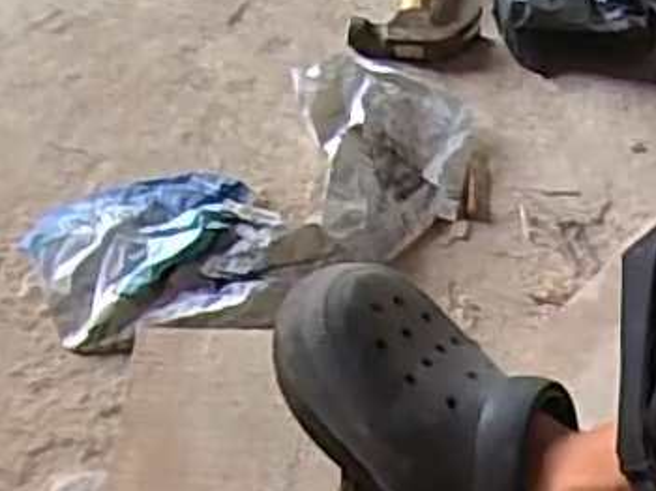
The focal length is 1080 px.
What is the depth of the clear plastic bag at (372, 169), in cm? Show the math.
Endpoints: (348, 53), (348, 260)
Real size ~ 17.6 cm
Size in pixels = 260 - 53 = 207 px
Depth = focal length * real size / size in pixels = 1080 * 17.6 / 207 = 91.8 cm
